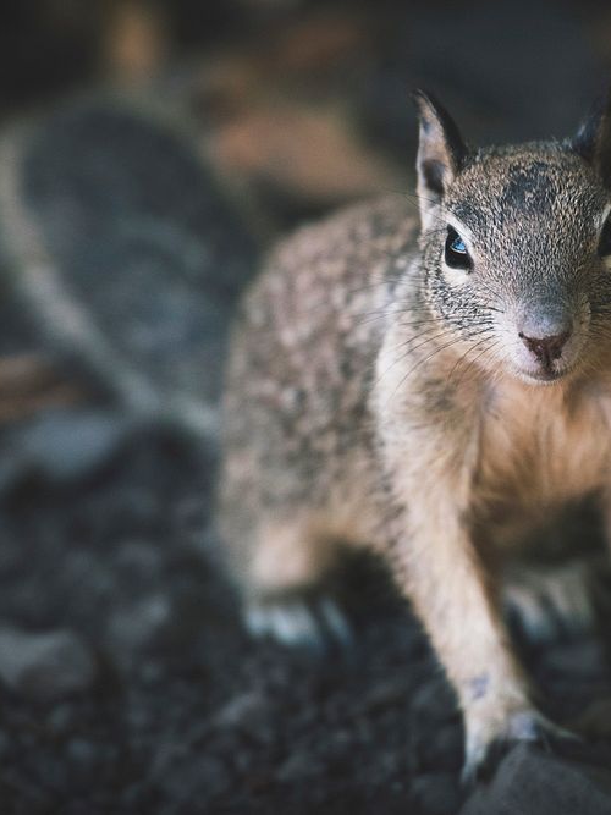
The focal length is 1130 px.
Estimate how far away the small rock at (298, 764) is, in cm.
347.1
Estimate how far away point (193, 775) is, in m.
3.494
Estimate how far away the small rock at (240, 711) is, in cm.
375.6
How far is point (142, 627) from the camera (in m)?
4.184
